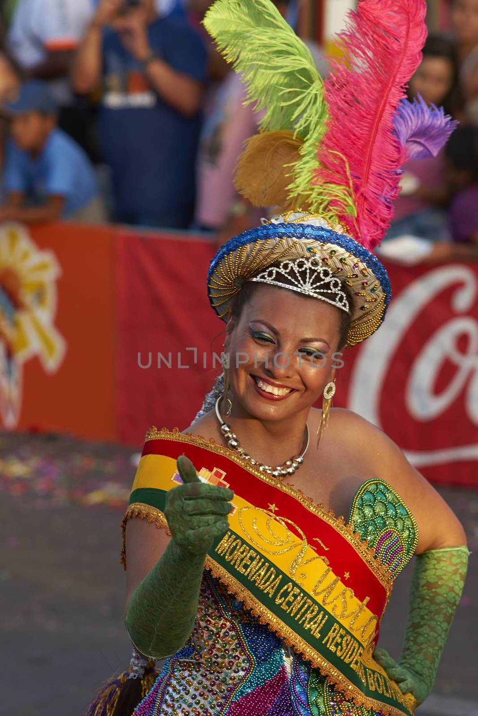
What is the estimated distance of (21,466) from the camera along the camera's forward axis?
1495cm

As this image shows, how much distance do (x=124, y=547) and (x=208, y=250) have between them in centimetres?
949

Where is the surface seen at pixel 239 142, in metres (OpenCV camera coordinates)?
(0.00, -1.37, 14.14)

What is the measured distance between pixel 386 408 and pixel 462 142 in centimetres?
179

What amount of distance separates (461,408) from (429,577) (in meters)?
7.74

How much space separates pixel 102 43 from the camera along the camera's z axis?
1555cm

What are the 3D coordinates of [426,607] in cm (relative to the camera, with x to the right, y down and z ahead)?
(46, 62, 550)

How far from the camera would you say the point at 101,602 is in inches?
424

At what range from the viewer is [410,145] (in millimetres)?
5754

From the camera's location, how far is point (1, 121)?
16125 millimetres

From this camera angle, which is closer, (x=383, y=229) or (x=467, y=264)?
(x=383, y=229)

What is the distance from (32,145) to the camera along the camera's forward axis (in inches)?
626

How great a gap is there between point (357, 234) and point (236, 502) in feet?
2.78

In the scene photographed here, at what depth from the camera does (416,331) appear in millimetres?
13336

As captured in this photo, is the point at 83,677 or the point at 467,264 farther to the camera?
the point at 467,264

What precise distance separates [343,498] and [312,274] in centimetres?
58

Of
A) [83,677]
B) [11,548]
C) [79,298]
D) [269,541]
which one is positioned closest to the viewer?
[269,541]

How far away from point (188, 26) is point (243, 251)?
10396 millimetres

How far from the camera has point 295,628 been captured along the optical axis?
480cm

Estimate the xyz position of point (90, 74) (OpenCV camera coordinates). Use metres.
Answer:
(-1.05, -2.01, 15.78)

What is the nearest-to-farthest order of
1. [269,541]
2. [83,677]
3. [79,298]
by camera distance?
[269,541] < [83,677] < [79,298]

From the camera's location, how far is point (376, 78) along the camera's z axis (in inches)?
215

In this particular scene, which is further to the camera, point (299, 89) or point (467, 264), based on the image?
point (467, 264)
